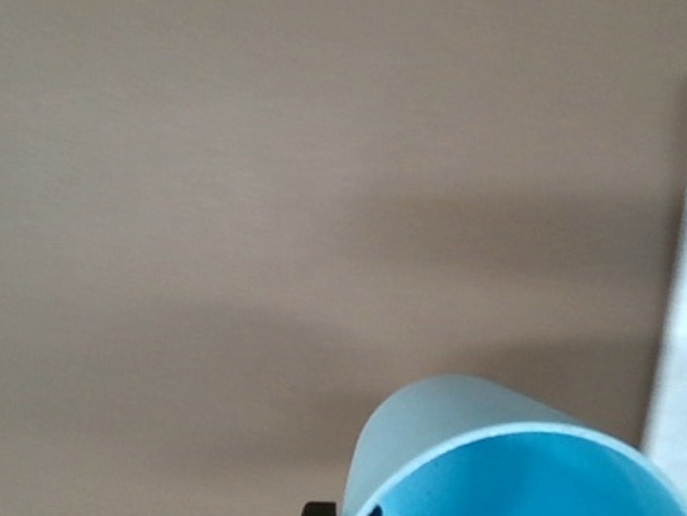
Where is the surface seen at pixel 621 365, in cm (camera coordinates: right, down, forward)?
(11.0, 4.2, 26.5)

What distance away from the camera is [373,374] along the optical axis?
0.902 ft

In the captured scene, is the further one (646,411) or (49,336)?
(49,336)

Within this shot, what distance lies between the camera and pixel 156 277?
0.281 metres

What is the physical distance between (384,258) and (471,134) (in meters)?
0.058

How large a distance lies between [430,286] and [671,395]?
0.105m

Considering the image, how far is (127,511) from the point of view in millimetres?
288

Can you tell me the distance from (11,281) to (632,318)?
249 millimetres

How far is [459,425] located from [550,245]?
0.135m

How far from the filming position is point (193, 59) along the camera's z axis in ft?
0.904

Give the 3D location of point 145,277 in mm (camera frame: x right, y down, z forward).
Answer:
(-79, 8, 282)

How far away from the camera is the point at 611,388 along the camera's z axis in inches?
10.46

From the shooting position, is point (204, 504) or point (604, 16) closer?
point (604, 16)

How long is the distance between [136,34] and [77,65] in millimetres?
26

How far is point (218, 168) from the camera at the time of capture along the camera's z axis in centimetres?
27.7

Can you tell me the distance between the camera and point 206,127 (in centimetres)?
27.6

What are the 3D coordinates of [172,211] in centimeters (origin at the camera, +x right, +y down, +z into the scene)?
(-6.7, -1.8, 27.9)

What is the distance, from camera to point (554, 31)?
0.862 ft

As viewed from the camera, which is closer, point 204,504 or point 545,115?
point 545,115

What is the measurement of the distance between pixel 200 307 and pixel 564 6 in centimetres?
18.3

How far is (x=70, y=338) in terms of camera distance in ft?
0.939
